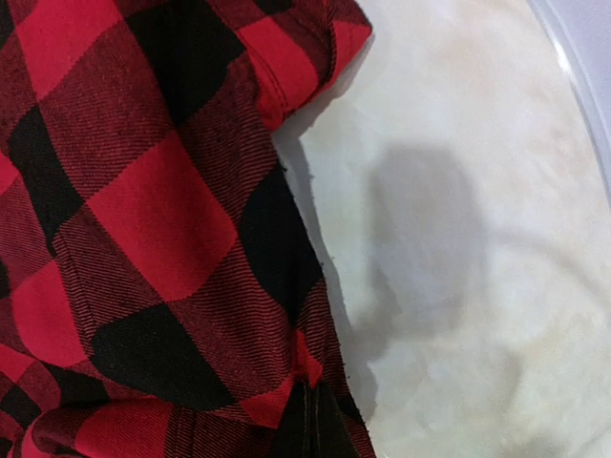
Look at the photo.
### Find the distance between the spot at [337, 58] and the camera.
roughly 9.9 centimetres

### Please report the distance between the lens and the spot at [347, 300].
roughly 11.8 centimetres

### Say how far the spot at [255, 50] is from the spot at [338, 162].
roughly 4.9 centimetres

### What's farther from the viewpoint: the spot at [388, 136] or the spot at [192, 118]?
the spot at [388, 136]

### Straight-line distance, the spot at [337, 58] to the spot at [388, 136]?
roughly 3.3 centimetres

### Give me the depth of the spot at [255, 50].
roughly 9.4 centimetres

